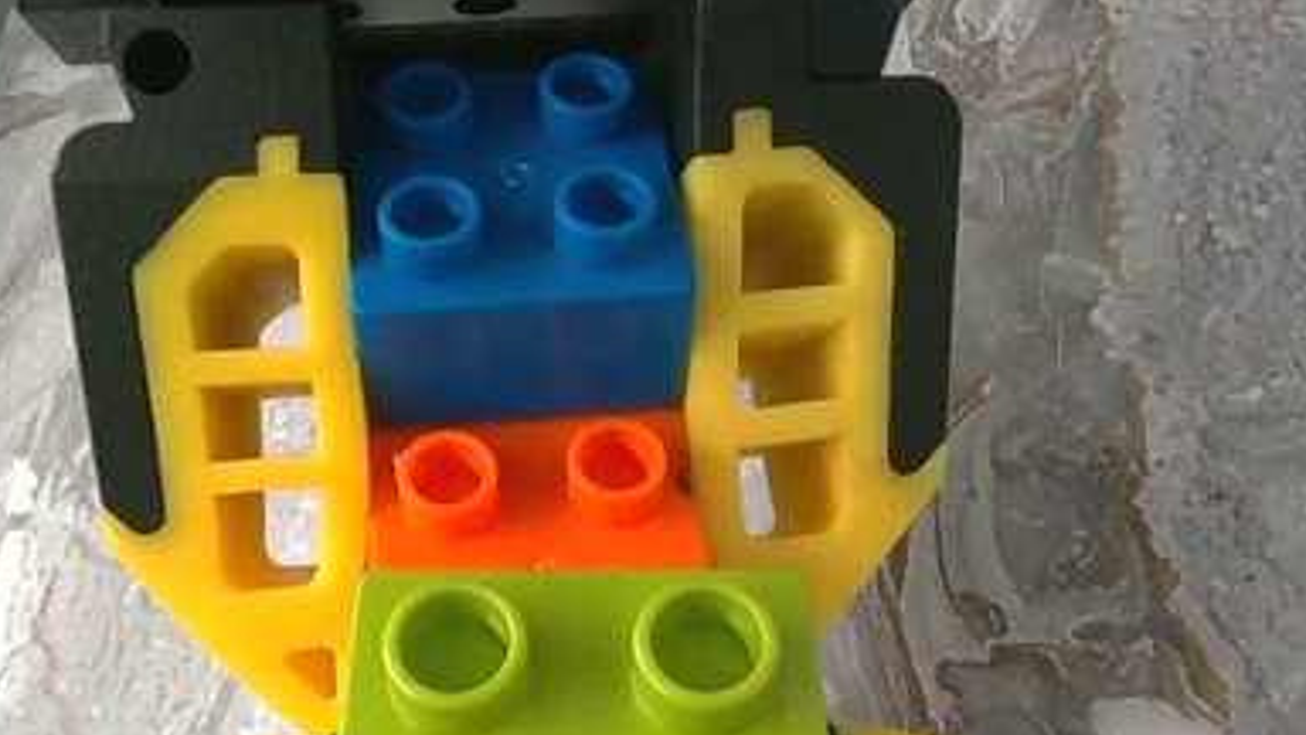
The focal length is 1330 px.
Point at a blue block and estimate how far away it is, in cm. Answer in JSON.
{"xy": [515, 263], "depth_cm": 12.2}
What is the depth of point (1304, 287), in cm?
22.8
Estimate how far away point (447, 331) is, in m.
0.121
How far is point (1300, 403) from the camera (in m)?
0.217
